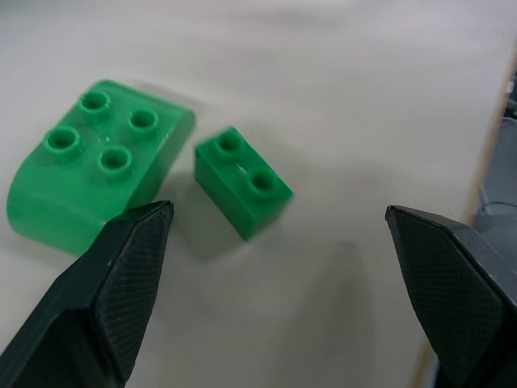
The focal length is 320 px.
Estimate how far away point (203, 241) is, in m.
0.104
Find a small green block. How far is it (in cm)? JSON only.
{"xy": [241, 182], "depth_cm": 9.7}
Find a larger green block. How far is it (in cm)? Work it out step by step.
Pixel: (90, 174)
Endpoints: (38, 240), (156, 98)
Apparent size = sqrt((156 - 38)**2 + (240 - 98)**2) = 185 px
Real size ~ 5.7 cm
Depth = focal length * real size / apparent size = 320 * 5.7 / 185 = 9.9 cm
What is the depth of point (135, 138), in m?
0.099
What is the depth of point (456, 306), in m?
0.066
